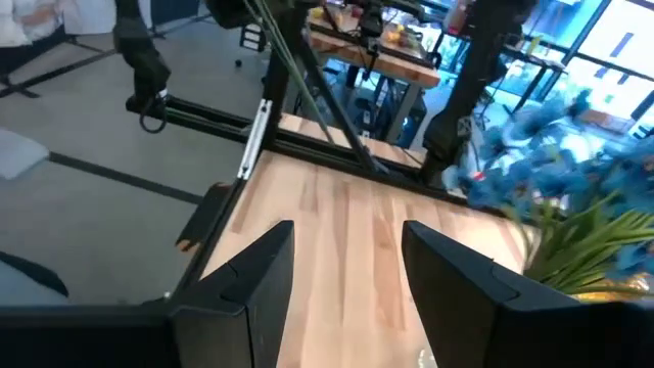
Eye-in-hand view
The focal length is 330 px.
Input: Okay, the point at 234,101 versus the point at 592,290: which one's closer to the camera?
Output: point at 592,290
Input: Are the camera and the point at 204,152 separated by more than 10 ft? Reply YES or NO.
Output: NO
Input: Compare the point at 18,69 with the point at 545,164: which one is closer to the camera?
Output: point at 545,164
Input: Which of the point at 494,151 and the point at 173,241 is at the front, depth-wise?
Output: point at 494,151
